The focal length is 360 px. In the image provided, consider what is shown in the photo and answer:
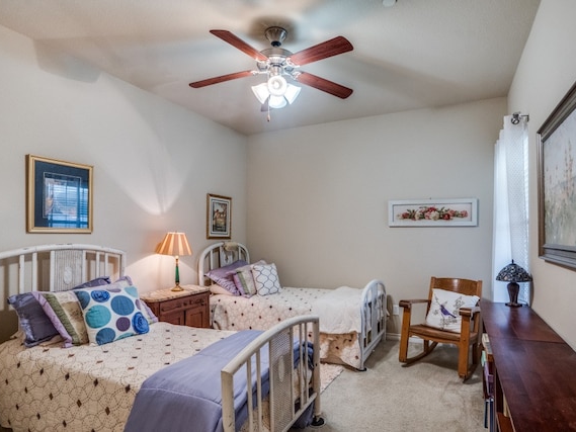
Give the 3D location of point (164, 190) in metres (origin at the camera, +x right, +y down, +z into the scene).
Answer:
(-1.27, -0.26, 3.72)

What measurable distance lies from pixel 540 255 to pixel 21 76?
361 cm

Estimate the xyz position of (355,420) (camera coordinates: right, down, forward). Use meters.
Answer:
(0.45, 1.36, 2.41)

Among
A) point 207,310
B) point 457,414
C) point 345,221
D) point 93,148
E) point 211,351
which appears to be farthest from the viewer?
point 345,221

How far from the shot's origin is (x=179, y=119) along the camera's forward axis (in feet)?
12.9

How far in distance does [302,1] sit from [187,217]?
256cm

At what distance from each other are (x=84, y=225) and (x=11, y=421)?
139cm

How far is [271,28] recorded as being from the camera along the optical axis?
2.39 metres

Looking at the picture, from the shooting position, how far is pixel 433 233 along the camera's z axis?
3.97 m

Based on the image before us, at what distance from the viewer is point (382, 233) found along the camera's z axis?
421cm

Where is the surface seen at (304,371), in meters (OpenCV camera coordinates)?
(0.10, 0.96, 2.22)

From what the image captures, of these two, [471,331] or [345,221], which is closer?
[471,331]

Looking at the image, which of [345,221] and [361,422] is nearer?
[361,422]

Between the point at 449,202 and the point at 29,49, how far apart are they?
3981 millimetres

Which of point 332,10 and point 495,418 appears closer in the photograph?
point 495,418

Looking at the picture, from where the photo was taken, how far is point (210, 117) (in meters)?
4.33

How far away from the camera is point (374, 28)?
7.98ft

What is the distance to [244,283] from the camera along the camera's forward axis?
12.9ft

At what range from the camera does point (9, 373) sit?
7.02 feet

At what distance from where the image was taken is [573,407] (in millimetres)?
1044

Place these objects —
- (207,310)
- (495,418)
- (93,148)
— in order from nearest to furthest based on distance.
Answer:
(495,418) → (93,148) → (207,310)

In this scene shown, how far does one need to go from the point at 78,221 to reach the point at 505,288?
11.2 ft

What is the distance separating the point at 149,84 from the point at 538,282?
3.46m
